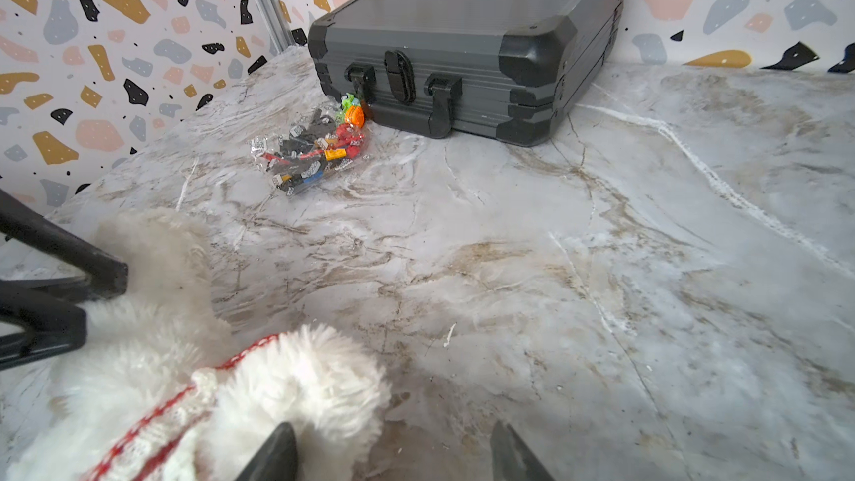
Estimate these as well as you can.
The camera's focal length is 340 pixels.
how to center the jaws on the dark grey hard case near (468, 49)? left or right, up or down, how much
No need to be exact.
Slide 0.07 m to the right and 0.10 m up.
how far in front of the tool tip is the dark grey hard case, along the approach
No need to be exact.
0.29 m or so.
